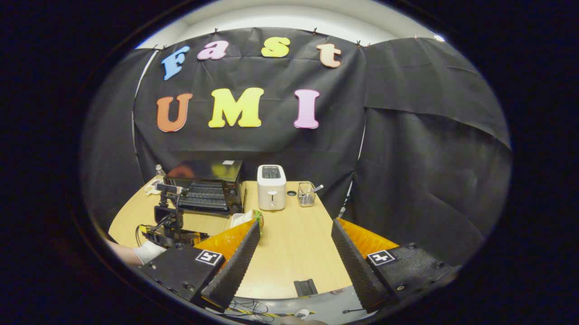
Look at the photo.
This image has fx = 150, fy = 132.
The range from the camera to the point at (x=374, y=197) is 34.6in.
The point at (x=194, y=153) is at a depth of 34.2in.
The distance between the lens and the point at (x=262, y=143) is 36.9in.
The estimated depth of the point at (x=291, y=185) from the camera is 34.9in.
